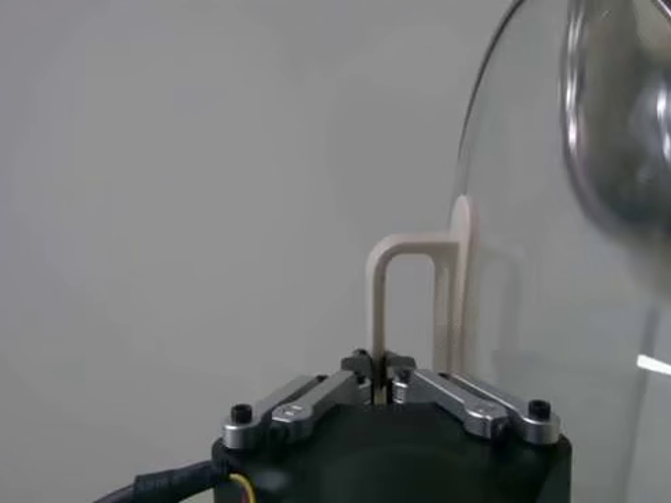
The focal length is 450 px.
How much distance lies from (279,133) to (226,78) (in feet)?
0.312

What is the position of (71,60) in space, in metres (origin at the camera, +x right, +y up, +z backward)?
(-0.343, 0.248, -0.595)

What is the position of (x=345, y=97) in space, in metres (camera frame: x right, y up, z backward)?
(0.012, 0.187, -0.548)

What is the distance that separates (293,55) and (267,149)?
117mm

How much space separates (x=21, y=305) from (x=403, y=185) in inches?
22.31

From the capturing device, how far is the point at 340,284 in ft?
1.931

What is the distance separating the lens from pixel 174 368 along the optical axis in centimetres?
63.7

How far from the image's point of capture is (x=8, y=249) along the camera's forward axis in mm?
644

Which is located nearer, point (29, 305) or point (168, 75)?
point (168, 75)

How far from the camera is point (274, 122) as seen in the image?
0.566 m

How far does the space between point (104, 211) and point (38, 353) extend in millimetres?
237

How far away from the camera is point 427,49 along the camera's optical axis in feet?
1.732

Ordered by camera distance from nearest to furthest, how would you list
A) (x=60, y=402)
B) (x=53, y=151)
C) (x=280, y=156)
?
1. (x=280, y=156)
2. (x=53, y=151)
3. (x=60, y=402)

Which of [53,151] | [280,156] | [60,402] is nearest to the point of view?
[280,156]

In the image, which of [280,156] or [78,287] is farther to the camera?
[78,287]

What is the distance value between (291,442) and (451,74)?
49.3cm

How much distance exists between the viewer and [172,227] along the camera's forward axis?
23.91 inches

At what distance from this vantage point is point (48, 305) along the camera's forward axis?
25.54 inches

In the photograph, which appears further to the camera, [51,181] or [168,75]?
[51,181]

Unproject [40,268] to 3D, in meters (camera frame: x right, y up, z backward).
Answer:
(-0.415, -0.024, -0.643)

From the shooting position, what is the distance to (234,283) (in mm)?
607

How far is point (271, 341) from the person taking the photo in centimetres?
61.3

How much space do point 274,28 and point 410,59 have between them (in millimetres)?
170
